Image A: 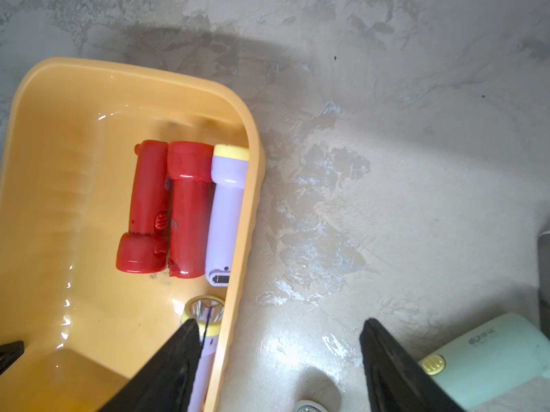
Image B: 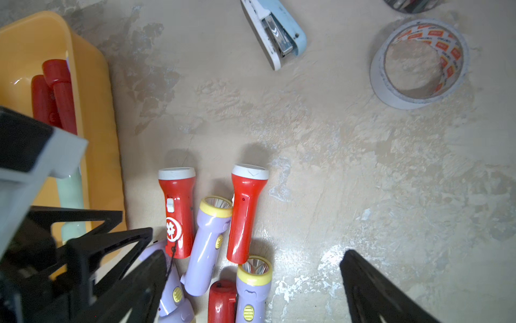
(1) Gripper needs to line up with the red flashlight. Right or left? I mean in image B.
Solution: Left.
